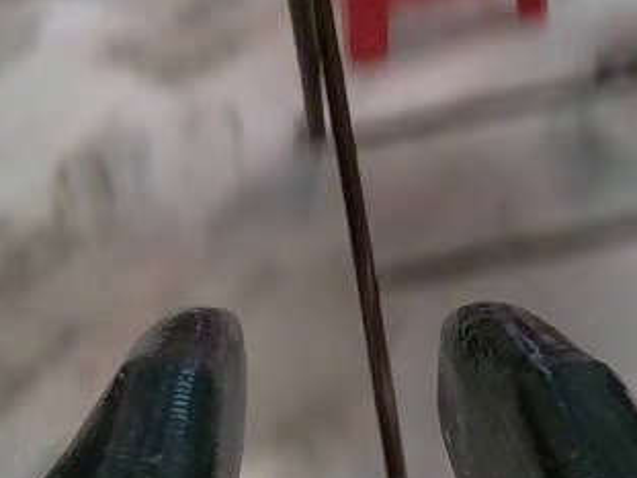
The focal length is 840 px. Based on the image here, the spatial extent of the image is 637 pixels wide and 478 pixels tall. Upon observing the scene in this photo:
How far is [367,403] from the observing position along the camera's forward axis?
905 millimetres

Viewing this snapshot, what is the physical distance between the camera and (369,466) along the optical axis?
0.867 m

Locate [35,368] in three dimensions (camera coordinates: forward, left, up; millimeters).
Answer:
(992, 343, -156)

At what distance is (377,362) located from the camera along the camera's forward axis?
0.859 metres

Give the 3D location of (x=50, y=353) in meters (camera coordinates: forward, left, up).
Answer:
(1.001, 0.328, -0.140)

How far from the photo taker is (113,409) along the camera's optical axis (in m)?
0.071

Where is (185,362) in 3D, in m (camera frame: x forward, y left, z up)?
(0.078, 0.013, -0.012)

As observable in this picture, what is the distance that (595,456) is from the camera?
2.59 inches

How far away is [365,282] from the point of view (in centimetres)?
85.8

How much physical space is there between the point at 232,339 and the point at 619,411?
4.1 cm

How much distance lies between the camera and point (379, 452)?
0.869 m

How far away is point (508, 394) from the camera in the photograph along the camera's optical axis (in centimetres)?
7.7

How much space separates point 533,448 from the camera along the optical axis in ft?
0.228
